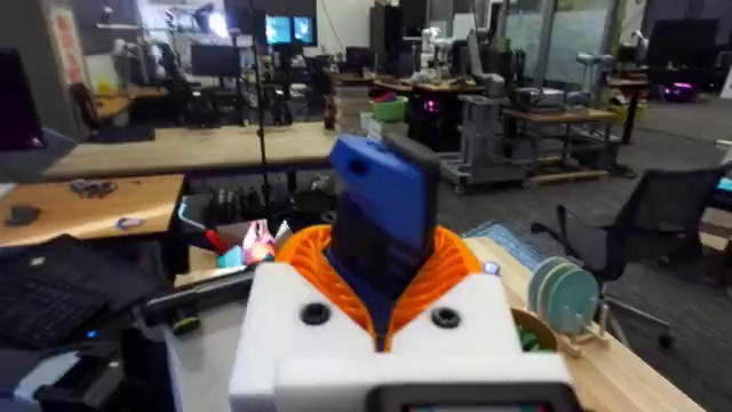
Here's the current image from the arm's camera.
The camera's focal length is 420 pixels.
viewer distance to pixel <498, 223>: 3.3 m.
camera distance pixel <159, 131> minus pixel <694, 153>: -3.0 m.
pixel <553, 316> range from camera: 0.7 m.
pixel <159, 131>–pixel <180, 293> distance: 2.6 m.
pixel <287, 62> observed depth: 4.7 m.
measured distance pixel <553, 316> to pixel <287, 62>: 4.6 m.
